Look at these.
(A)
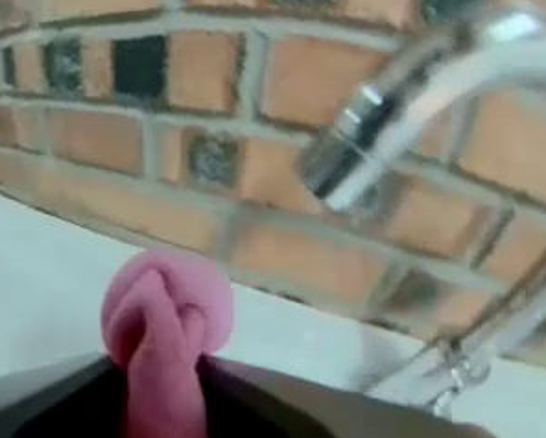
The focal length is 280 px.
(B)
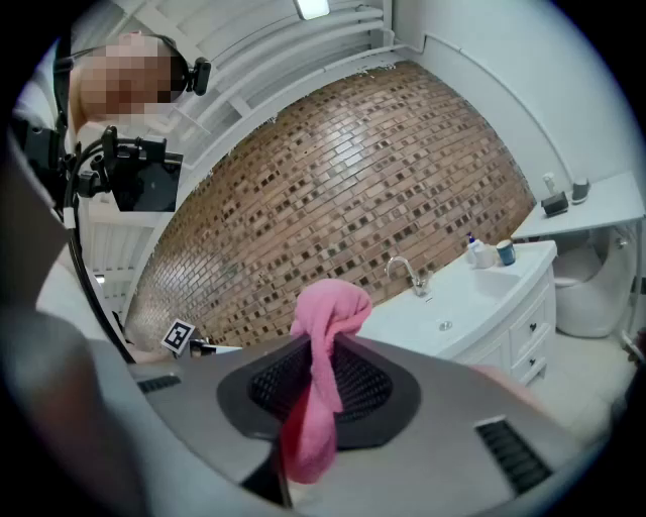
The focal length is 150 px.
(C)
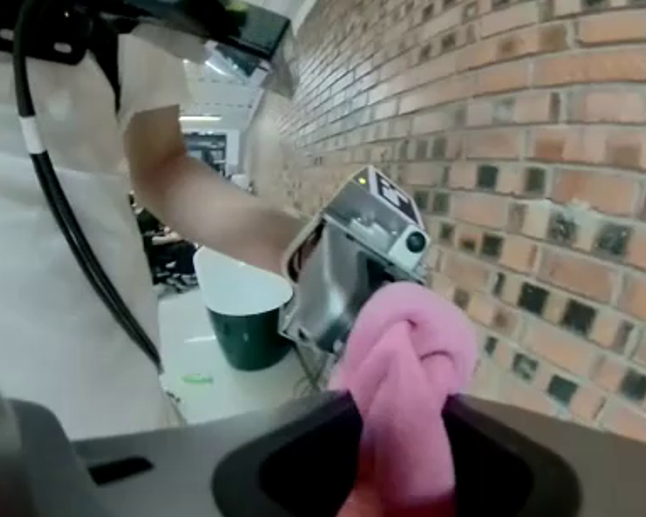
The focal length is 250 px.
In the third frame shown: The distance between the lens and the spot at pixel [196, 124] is 499.4 cm.
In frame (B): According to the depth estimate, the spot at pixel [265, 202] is 98.2 cm from the camera.
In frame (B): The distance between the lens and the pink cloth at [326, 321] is 10.1 cm.
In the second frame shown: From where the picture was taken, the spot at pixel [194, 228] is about 115.3 cm away.
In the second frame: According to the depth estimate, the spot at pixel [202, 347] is 22.2 cm from the camera.
